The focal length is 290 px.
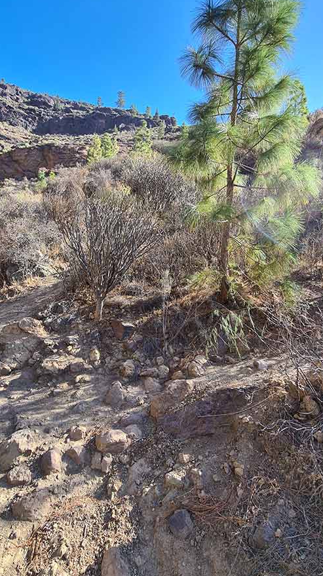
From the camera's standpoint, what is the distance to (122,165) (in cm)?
1005

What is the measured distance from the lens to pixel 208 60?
10.3ft

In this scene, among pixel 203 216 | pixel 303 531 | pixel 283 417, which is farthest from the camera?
pixel 203 216

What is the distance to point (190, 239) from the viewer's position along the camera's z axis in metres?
4.42

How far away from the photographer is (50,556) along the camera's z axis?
170 centimetres

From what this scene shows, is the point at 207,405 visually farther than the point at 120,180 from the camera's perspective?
No

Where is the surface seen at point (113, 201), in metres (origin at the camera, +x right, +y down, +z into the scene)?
(-0.85, -1.54, 5.09)

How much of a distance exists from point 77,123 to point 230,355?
63.7 metres

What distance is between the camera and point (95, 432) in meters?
2.40

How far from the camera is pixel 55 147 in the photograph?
25356 millimetres

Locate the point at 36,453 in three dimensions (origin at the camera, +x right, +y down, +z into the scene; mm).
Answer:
(-949, 1248, 2226)

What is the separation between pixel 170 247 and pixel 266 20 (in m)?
2.73

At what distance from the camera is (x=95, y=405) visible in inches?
105

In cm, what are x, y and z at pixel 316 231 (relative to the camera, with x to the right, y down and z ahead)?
(280, -103, 540)

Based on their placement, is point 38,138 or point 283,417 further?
point 38,138

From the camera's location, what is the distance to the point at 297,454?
1.94 meters

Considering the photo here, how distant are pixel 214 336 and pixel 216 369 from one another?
1.18ft

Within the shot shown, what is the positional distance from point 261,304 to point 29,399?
8.58ft

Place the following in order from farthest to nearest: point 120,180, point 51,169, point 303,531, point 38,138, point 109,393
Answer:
point 38,138, point 51,169, point 120,180, point 109,393, point 303,531

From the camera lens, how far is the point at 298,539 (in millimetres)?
1654

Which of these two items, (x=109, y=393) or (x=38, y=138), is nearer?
(x=109, y=393)

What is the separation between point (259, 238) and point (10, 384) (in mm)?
3084

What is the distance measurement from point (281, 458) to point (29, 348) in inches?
99.4
